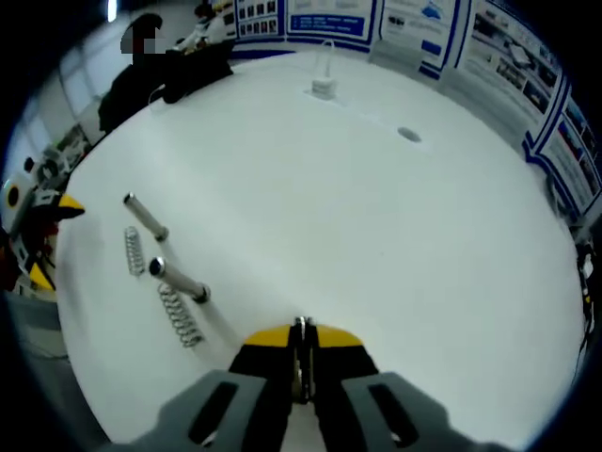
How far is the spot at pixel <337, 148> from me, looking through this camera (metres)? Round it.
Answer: 0.22 m
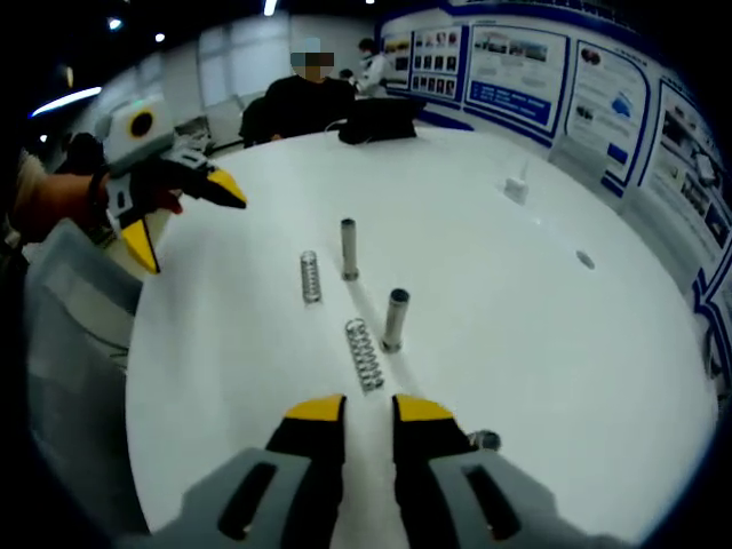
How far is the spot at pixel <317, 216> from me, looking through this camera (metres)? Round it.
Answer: 0.28 m
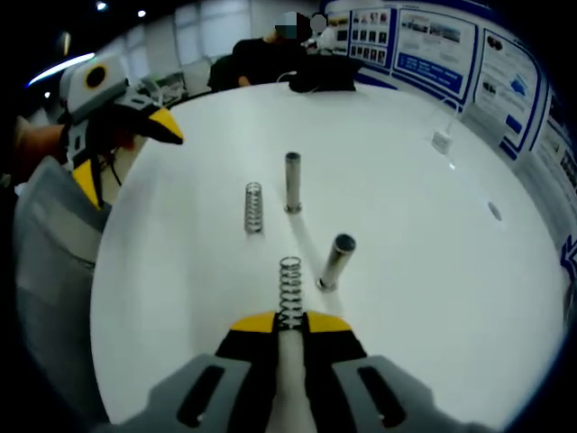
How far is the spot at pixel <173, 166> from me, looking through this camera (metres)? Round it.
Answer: 0.23 m
